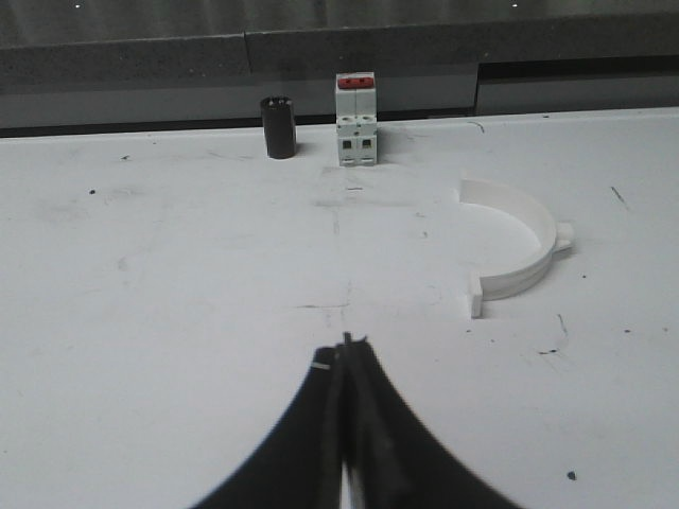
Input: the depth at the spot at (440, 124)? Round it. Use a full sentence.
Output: The distance from the camera to the spot at (440, 124) is 21in.
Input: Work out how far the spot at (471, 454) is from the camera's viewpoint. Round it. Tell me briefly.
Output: The spot at (471, 454) is at a depth of 10in.
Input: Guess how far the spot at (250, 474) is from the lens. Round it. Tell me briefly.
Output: From the lens, the spot at (250, 474) is about 3in away.
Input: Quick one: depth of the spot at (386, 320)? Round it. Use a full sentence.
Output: In this image, the depth of the spot at (386, 320) is roughly 13in.
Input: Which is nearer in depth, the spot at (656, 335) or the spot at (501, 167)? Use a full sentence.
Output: Checking the spot at (656, 335) against the spot at (501, 167), the one with less depth is the spot at (656, 335).
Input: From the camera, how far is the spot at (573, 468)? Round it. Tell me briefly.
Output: The depth of the spot at (573, 468) is 10in.
